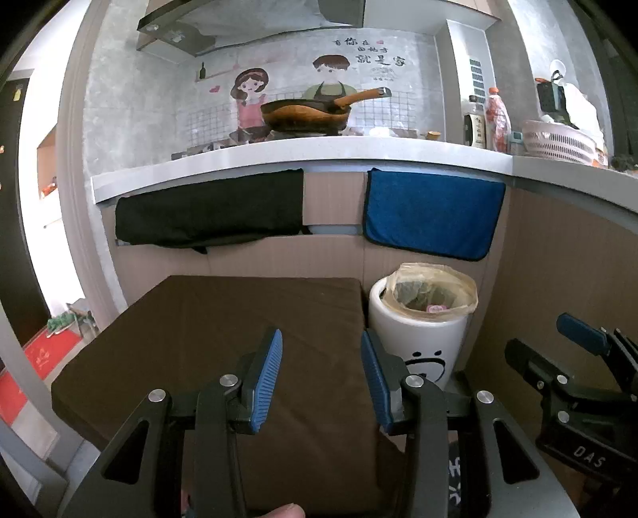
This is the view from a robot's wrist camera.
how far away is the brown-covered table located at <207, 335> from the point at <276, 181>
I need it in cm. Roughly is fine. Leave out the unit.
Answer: 37
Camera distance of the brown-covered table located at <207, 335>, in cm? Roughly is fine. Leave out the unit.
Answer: 42
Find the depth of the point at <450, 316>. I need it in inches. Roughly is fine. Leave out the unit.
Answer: 16
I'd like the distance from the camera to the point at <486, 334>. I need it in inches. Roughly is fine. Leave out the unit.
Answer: 24
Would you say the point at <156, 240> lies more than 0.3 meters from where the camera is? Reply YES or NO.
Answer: YES
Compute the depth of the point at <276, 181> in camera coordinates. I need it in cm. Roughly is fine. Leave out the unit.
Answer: 54
